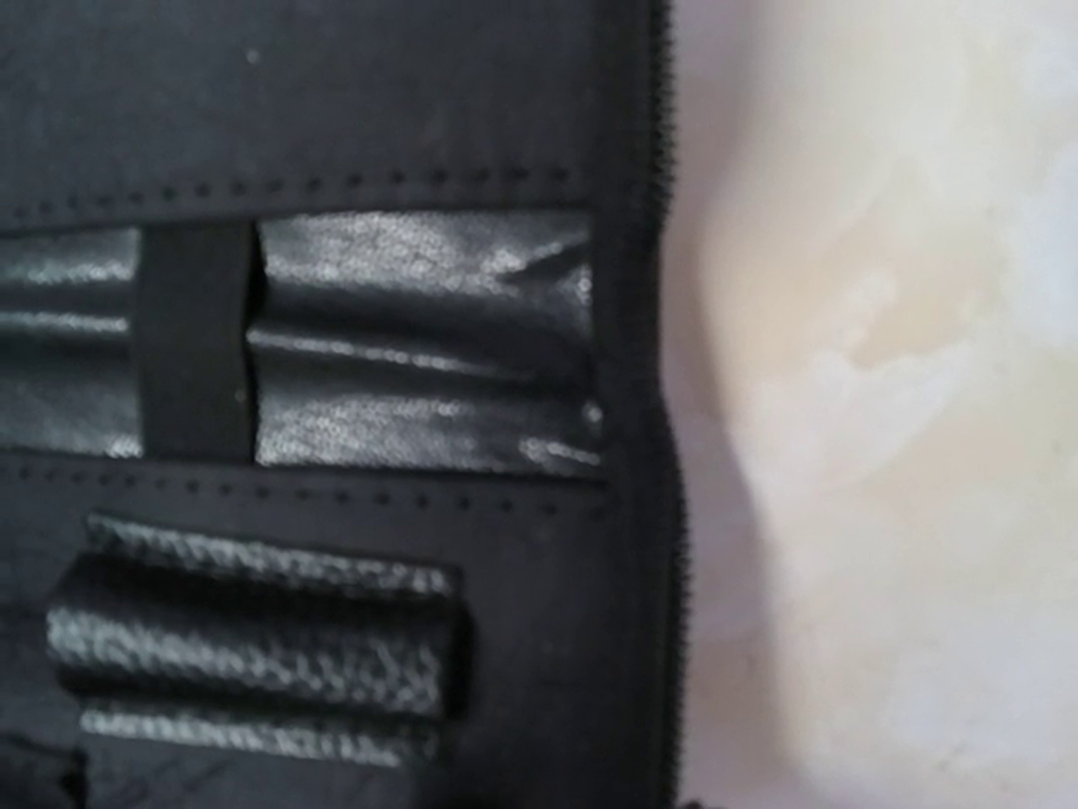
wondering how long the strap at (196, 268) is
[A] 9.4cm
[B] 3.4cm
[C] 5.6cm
[B]
